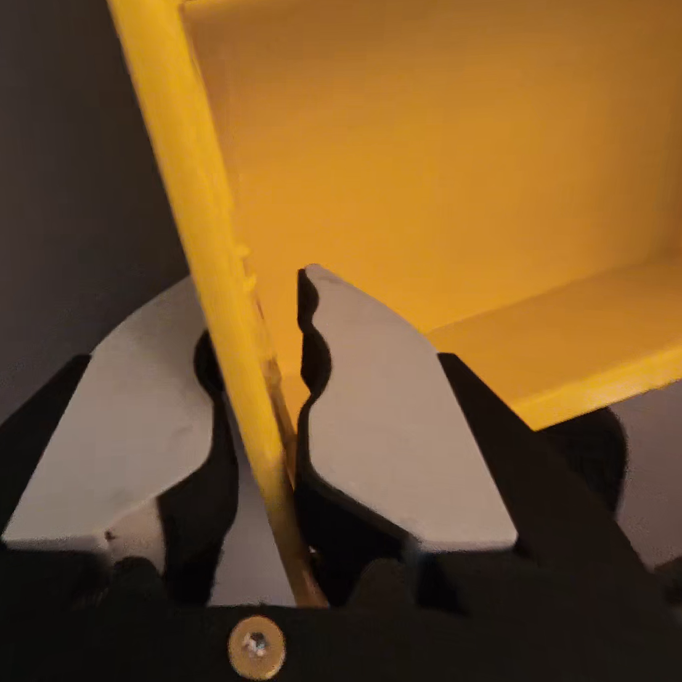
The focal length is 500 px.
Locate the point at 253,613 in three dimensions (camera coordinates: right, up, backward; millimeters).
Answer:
(-10, -28, -54)

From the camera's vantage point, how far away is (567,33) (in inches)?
6.55

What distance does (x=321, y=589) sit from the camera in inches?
4.51

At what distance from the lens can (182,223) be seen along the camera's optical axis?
67 mm

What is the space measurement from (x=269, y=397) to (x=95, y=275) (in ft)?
0.325

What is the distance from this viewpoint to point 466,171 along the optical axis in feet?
0.585

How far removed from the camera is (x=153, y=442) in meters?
0.075

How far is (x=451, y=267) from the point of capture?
197mm

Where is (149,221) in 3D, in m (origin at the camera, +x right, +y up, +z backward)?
(-0.063, 0.039, -0.150)

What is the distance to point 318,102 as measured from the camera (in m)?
0.147

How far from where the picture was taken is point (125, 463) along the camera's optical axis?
0.233 ft

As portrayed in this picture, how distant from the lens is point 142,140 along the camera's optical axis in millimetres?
137

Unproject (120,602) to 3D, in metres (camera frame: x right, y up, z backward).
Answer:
(-0.026, -0.029, -0.056)
